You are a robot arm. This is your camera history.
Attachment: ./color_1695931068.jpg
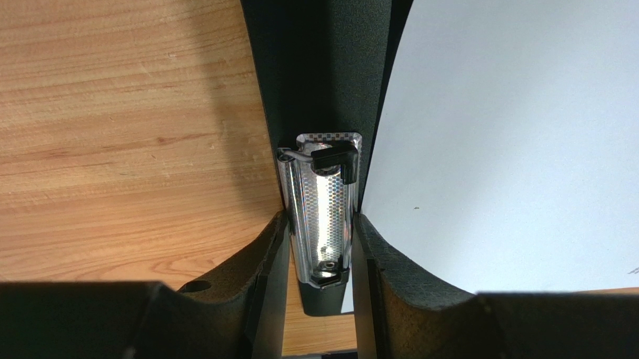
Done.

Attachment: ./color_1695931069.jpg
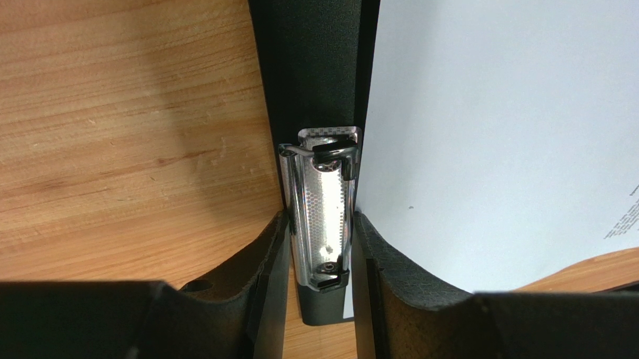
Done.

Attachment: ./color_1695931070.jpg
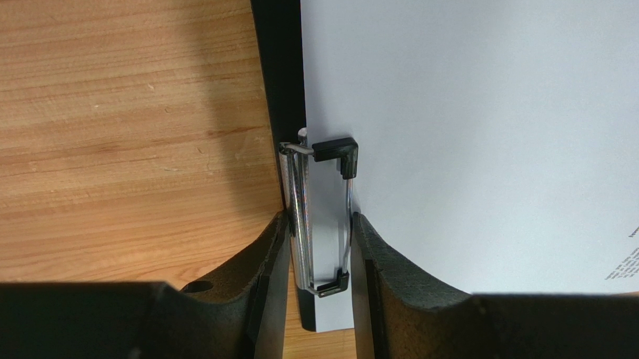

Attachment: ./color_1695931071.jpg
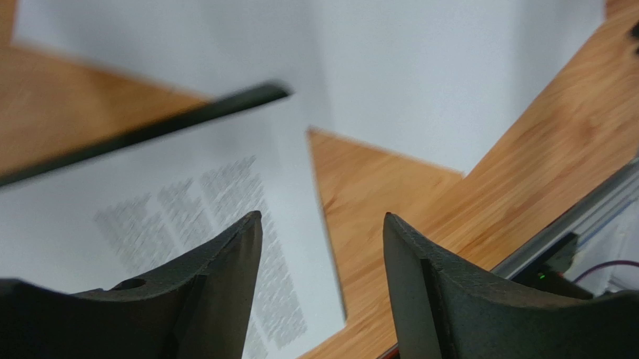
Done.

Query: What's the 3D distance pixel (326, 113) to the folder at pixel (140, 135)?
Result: ~101 mm
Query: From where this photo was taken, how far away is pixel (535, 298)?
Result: 64 mm.
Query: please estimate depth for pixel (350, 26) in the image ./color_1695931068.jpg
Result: The depth is 89 mm.
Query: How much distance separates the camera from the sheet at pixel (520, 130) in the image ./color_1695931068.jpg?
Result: Estimated at 126 mm.
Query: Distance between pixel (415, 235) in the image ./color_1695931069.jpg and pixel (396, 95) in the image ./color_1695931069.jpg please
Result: They're about 87 mm apart.
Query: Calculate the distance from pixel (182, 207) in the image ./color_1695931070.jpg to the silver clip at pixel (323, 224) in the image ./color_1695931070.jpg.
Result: It's about 61 mm.
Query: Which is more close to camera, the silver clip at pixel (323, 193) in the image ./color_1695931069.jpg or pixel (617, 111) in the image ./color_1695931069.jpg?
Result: The silver clip at pixel (323, 193) in the image ./color_1695931069.jpg, by the look of it.
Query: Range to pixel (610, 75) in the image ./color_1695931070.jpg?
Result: Somewhere near 119 mm.
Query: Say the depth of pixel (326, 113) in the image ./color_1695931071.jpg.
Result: Close to 206 mm.
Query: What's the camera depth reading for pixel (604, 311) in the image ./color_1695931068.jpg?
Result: 32 mm.
